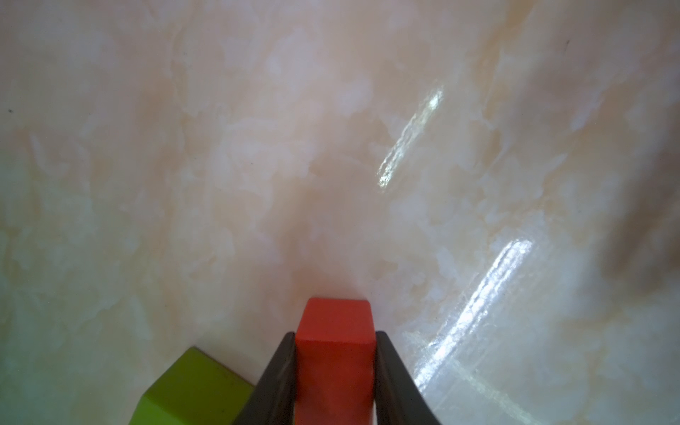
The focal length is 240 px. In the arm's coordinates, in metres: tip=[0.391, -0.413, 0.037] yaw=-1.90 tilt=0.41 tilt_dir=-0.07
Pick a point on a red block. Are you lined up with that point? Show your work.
Red block: at (332, 324)
Spot straight below the gripper: (336, 342)
Error right in the image ~ 0.000 m
Error up in the image ~ 0.009 m
Image right, in the arm's axes = (cos(yaw), sin(yaw)) = (cos(-1.90), sin(-1.90)) = (-0.323, -0.946)
Image up, in the arm's axes = (-sin(yaw), cos(yaw)) = (0.946, -0.323)
Move = error right * image right + error up * image up = 0.000 * (-0.323, -0.946) + 0.009 * (0.946, -0.323) = (0.009, -0.003) m
New position = tip + move = (0.391, -0.413) + (0.009, -0.003) = (0.400, -0.416) m
Length of the move = sqrt(0.009**2 + (-0.003)**2) = 0.009 m
Lined up (within 0.02 m)? 0.009 < 0.02, so yes
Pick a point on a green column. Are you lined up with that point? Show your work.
Green column: at (190, 390)
Spot straight below the gripper: (336, 342)
Error right in the image ~ -0.064 m
Error up in the image ~ -0.025 m
Image right, in the arm's axes = (cos(yaw), sin(yaw)) = (cos(-1.90), sin(-1.90)) = (-0.323, -0.946)
Image up, in the arm's axes = (-sin(yaw), cos(yaw)) = (0.946, -0.323)
Move = error right * image right + error up * image up = -0.064 * (-0.323, -0.946) + (-0.025) * (0.946, -0.323) = (-0.003, 0.069) m
New position = tip + move = (0.391, -0.413) + (-0.003, 0.069) = (0.388, -0.344) m
Length of the move = sqrt((-0.003)**2 + 0.069**2) = 0.069 m
Lined up (within 0.02 m)? 0.069 >= 0.02, so no
